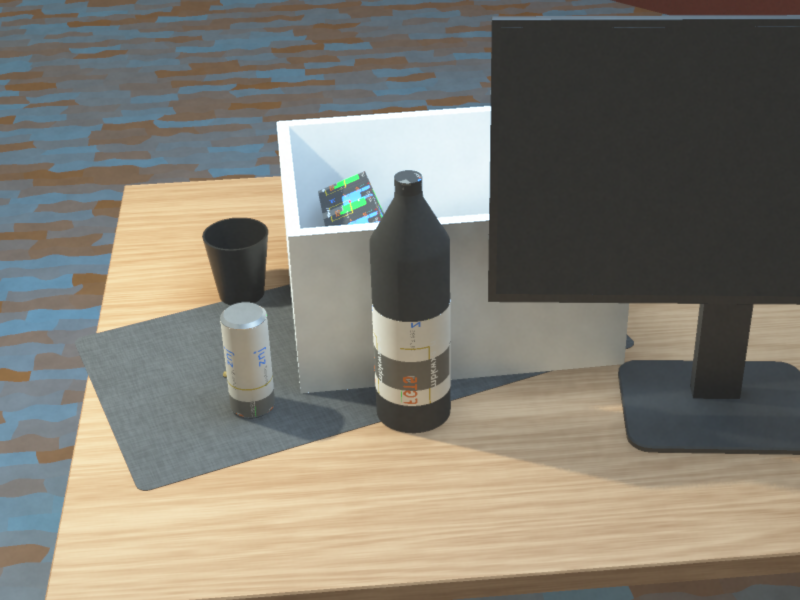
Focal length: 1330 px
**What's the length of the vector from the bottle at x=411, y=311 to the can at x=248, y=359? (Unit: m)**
0.21m

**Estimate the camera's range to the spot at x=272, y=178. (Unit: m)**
2.08m

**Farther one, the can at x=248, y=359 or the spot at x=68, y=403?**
the spot at x=68, y=403

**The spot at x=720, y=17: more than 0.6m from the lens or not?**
yes

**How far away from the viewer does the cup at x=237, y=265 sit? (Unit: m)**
1.73m

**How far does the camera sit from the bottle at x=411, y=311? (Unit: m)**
1.44m

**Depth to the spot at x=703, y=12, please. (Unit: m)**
4.68m

